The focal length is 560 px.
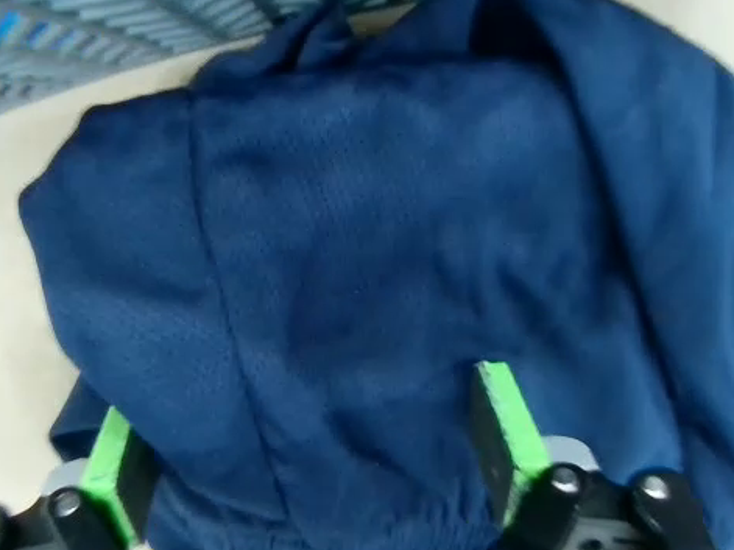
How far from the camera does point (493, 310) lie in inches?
5.23

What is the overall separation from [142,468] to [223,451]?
2.1 cm

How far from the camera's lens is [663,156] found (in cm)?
12.1

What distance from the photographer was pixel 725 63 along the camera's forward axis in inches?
6.38

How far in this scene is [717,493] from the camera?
0.153 metres

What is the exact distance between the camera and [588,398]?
0.461 feet

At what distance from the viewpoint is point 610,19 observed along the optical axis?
0.116m

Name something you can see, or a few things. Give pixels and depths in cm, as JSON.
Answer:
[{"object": "navy garment", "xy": [454, 296], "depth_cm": 12.8}]

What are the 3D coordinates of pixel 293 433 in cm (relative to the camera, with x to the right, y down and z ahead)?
(-1.5, 3.4, 11.7)

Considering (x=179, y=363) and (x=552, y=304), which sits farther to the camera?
(x=552, y=304)

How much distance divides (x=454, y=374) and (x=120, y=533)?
0.268ft

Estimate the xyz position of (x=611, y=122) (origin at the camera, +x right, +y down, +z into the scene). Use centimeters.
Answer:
(5.6, -3.4, 11.7)

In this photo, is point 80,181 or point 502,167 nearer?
point 80,181

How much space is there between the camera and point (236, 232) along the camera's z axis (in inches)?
4.03

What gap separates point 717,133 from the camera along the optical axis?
12.4 cm

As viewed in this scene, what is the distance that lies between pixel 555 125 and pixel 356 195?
0.048 m

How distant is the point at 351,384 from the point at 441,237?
0.037 m

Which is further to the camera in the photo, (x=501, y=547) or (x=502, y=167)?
(x=502, y=167)
